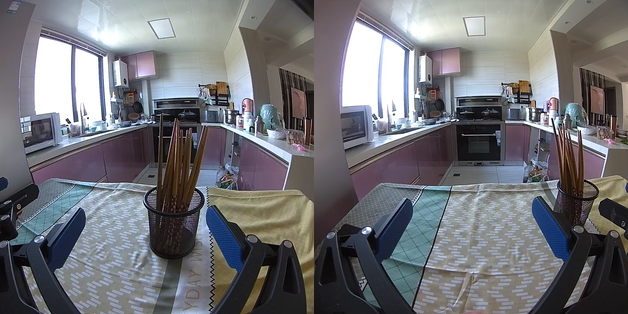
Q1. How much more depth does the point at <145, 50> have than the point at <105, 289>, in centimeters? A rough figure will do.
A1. 220 centimetres

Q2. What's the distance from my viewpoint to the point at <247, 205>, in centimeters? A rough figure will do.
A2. 30 centimetres

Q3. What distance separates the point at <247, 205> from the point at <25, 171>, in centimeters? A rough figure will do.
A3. 84 centimetres

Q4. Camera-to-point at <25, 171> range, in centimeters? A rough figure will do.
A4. 47 centimetres

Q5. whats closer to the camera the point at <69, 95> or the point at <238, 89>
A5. the point at <69, 95>

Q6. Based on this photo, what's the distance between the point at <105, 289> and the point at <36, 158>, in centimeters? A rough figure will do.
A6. 78 centimetres

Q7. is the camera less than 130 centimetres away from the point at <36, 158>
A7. yes

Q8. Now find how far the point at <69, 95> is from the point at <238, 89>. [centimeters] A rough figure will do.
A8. 250 centimetres

